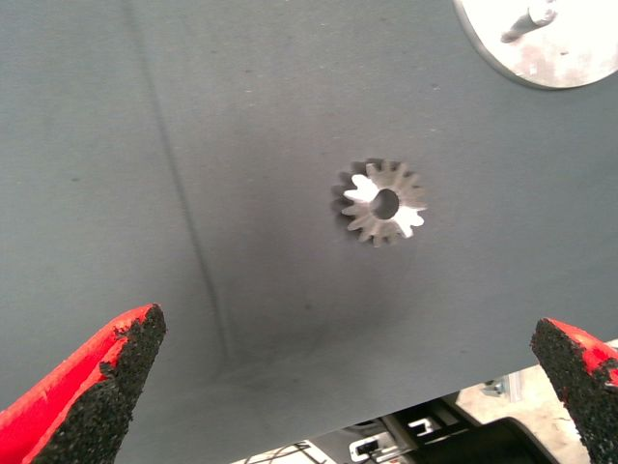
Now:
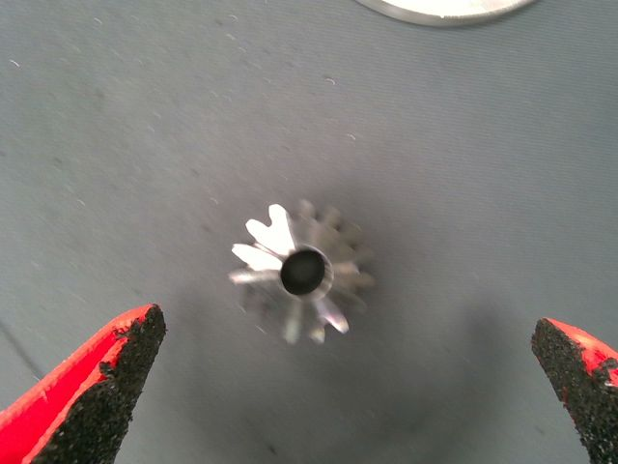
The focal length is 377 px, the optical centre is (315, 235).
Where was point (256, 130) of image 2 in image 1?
[378, 101]
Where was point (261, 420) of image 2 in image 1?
[310, 285]
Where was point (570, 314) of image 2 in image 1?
[510, 289]
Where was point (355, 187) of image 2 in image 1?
[421, 162]
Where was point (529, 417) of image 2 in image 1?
[462, 340]
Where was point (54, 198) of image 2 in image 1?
[237, 95]
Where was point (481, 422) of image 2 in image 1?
[434, 333]
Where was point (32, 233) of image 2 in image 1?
[215, 112]
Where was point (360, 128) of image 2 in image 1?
[439, 126]
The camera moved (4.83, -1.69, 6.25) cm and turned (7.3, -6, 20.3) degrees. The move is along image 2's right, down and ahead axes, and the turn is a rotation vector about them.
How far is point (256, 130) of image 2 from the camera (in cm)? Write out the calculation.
In image 1: (378, 101)
Lens distortion: small
Without the rotation = (378, 101) rotated by (-7.3, 6, -20.3) degrees = (374, 131)
Shift in x = 374 − 256 = 118 px
Pixels from centre = 374 − 315 = 59 px
Depth = (focal length × move right − pixels from centre × move ahead) / shift = (377 × 4.83 − 59 × 6.25) / 118 = (1820.91 − 368.75) / 118 = 1452.16 / 118 = 12.3 cm
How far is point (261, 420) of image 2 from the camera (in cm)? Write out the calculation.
In image 1: (310, 285)
Lens distortion: small
Without the rotation = (310, 285) rotated by (-7.3, 6, -20.3) degrees = (376, 326)
Shift in x = 376 − 261 = 115 px
Pixels from centre = 376 − 315 = 61 px
Depth = (focal length × move right − pixels from centre × move ahead) / shift = (377 × 4.83 − 61 × 6.25) / 115 = (1820.91 − 381.25) / 115 = 1439.66 / 115 = 12.5 cm
